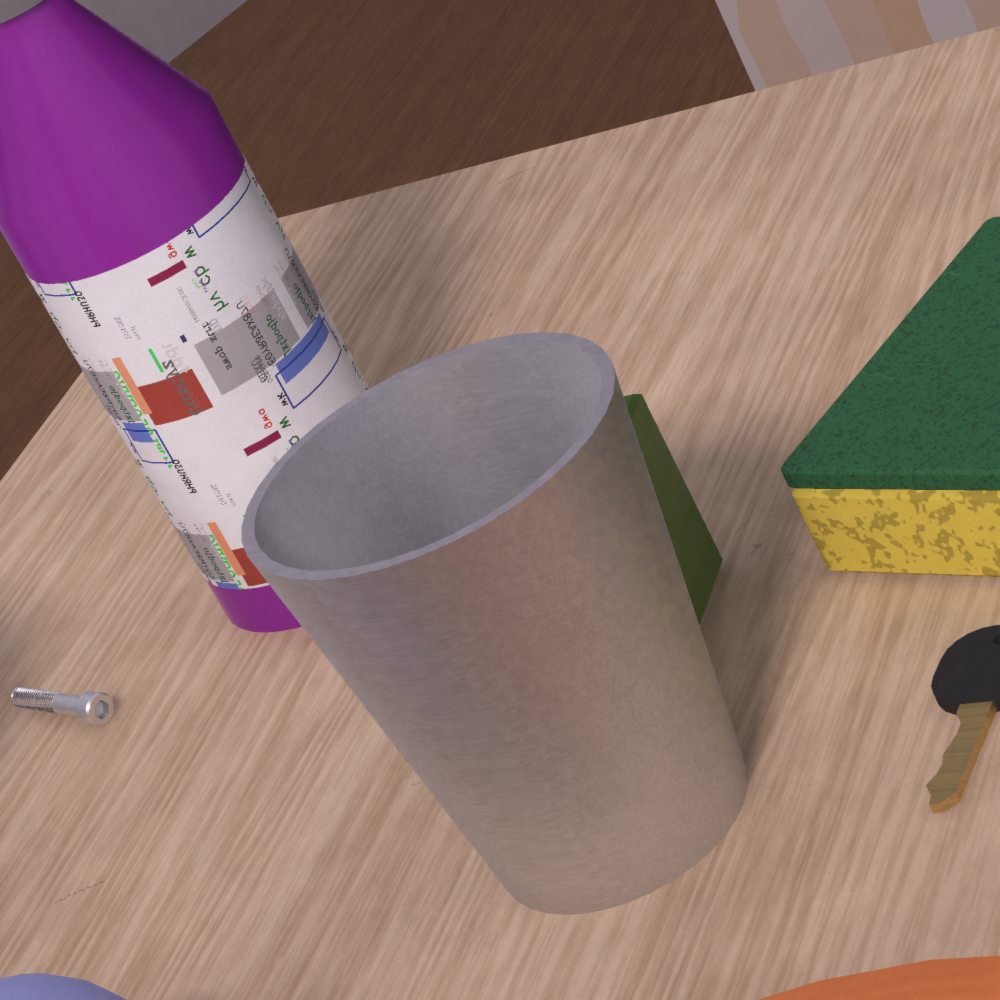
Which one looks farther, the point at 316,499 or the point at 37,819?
the point at 37,819

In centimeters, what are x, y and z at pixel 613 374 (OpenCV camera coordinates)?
(2.3, -2.6, 63.5)

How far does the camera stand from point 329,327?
820 mm

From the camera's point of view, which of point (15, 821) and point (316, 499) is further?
point (15, 821)

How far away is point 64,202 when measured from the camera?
771 millimetres

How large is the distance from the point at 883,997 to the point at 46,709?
13.11 inches

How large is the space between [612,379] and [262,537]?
0.081 m

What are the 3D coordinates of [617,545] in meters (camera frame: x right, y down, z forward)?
(0.024, 0.009, 0.627)

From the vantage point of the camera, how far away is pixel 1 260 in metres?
3.589

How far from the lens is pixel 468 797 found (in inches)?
25.66

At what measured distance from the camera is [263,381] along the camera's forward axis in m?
0.799

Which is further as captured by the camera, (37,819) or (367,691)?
(37,819)

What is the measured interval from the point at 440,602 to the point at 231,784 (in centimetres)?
18.1

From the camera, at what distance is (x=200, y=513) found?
818 mm

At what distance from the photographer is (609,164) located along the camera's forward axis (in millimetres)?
1001

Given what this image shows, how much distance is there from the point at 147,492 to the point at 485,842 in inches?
12.21

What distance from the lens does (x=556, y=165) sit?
40.15 inches
